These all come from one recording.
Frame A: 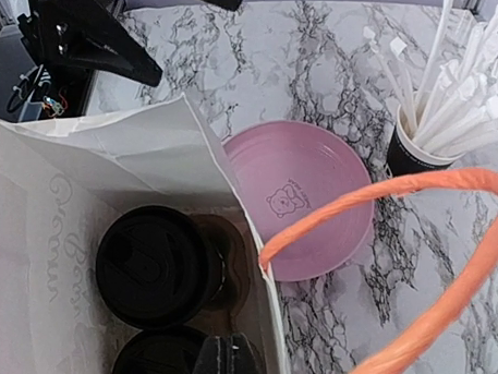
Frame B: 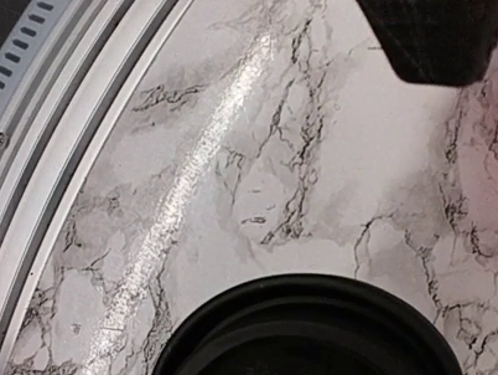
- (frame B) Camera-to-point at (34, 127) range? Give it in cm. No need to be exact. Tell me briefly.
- Looks like 25 cm.
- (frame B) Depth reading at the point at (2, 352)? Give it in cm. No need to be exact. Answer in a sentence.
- It's 23 cm away.
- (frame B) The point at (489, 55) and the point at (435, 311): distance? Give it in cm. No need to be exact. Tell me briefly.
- Estimated: 18 cm.
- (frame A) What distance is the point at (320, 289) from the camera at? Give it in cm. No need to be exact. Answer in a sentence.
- The point at (320, 289) sits about 39 cm away.
